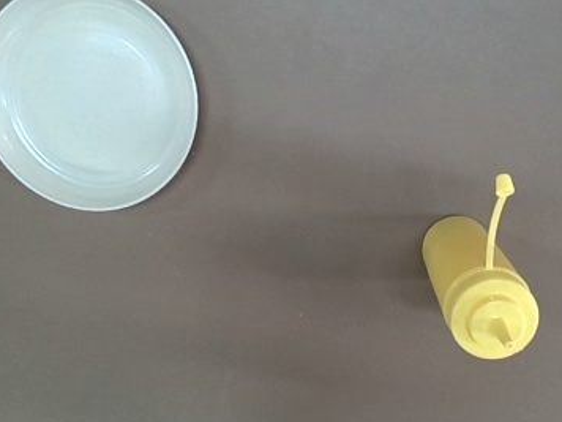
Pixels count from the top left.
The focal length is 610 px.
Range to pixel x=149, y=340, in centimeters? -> 63.0 cm.
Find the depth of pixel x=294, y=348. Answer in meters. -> 0.617 m.
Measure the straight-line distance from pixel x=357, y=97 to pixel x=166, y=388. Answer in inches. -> 14.0 in.
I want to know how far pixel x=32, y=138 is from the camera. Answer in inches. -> 22.8 in.
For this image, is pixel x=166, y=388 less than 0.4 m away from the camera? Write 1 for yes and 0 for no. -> 0
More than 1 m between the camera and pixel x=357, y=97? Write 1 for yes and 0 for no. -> 0
